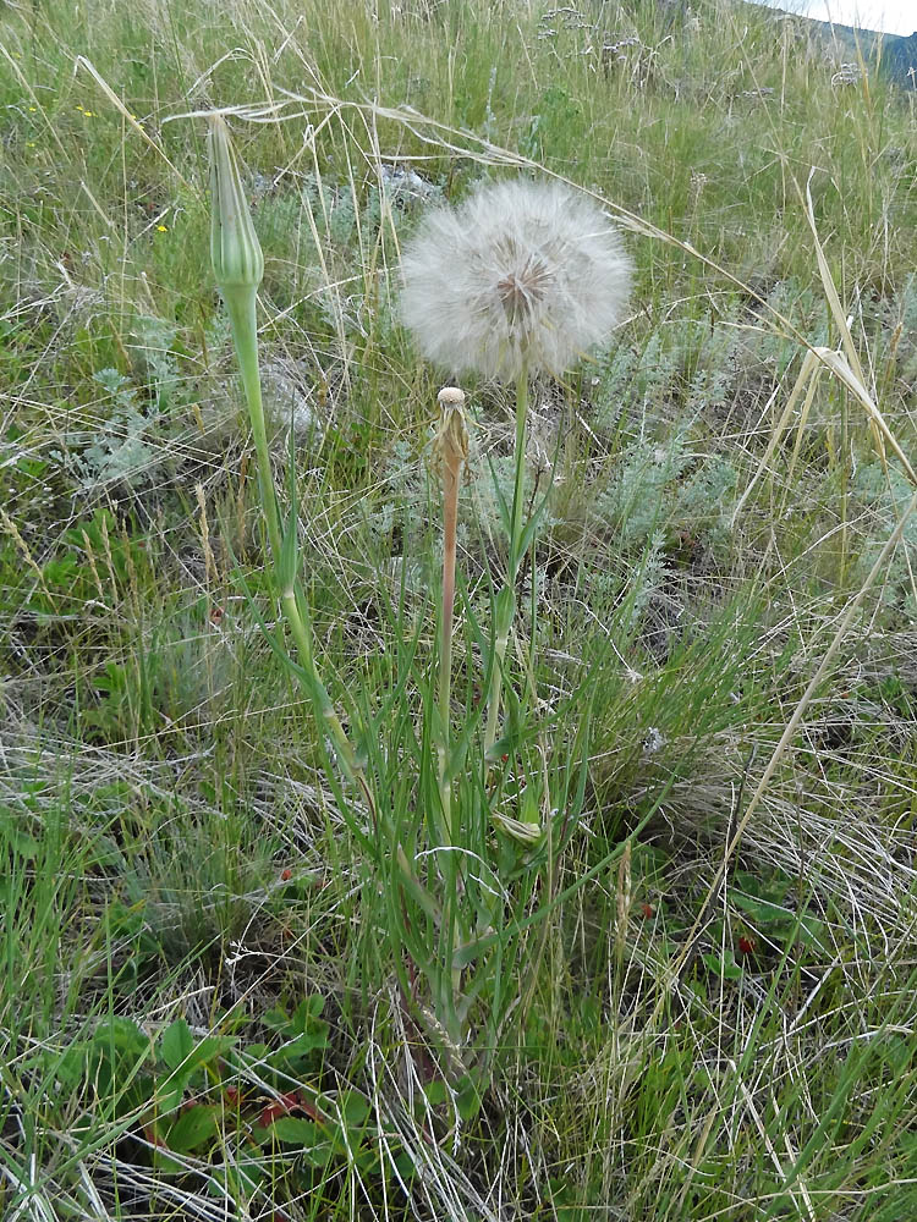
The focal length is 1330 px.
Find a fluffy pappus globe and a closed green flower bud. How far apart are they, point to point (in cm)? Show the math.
Fluffy pappus globe: pixel (514, 281), depth ≈ 53.7 cm
Closed green flower bud: pixel (230, 218), depth ≈ 45.2 cm
Gap in the image plane ≈ 10.0 cm
Depth gap = 53.7 - 45.2 = 8.5 cm
Straight-line distance = √(gap in the image plane² + depth gap²) = √(10.0² + 8.5²) = 13.1 cm
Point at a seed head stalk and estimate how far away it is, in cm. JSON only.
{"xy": [450, 515], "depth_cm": 49.5}
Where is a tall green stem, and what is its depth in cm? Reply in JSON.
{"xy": [514, 568], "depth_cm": 52.5}
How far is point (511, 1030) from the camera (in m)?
0.568
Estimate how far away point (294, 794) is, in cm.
69.4
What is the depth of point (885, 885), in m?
0.671
